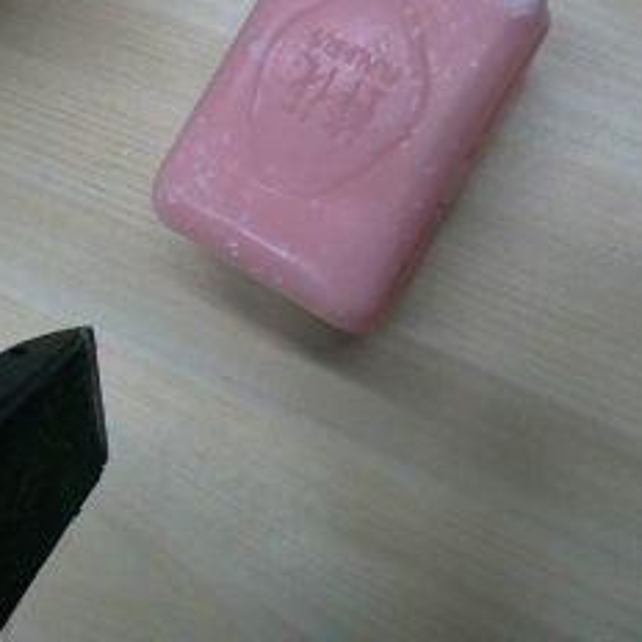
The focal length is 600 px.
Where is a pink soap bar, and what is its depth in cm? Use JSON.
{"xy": [372, 67], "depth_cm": 11.4}
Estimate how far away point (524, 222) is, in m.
0.14
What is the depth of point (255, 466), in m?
0.14
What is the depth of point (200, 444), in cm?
14.6
